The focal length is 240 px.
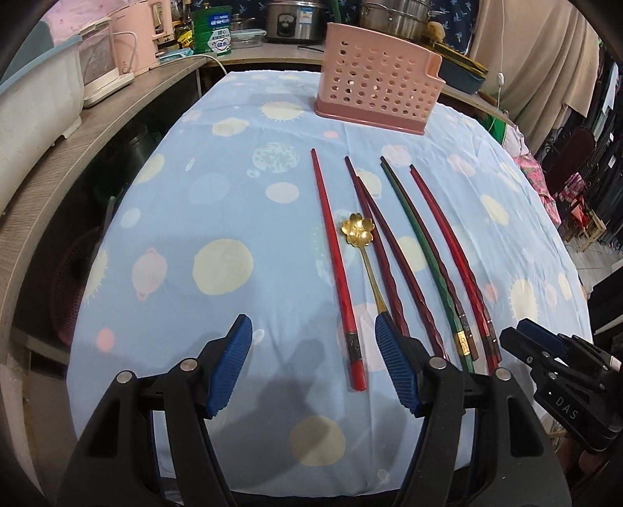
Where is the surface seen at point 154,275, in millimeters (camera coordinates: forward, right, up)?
(155, -122, -18)

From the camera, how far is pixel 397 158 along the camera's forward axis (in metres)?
0.27

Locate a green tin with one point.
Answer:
(212, 35)

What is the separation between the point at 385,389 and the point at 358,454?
4.8 centimetres

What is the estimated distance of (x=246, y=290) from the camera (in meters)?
0.16

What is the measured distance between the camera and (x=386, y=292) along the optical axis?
172 millimetres

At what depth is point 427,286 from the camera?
0.18 metres

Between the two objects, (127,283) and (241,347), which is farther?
(127,283)

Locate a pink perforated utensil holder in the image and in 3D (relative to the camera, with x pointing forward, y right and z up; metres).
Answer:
[375, 78], at (0.252, 0.086, 0.234)

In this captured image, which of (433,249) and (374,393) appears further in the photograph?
(433,249)

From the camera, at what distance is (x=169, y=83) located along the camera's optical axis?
12.45 inches

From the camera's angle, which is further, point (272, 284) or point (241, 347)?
point (272, 284)

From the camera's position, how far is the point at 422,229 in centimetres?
20.5

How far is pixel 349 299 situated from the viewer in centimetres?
16.4

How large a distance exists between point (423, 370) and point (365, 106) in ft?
1.10

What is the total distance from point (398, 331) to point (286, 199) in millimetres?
152

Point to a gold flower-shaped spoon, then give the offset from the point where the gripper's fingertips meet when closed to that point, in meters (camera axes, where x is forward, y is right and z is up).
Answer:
[358, 230], offset (0.059, 0.038, 0.052)

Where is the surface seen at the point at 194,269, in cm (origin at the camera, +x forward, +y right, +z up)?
(16.2, -8.7, -1.3)

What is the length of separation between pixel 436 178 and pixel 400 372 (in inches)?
10.00

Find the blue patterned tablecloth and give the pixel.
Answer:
(194, 218)

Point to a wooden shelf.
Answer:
[78,155]

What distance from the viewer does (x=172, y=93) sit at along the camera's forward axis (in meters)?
0.44
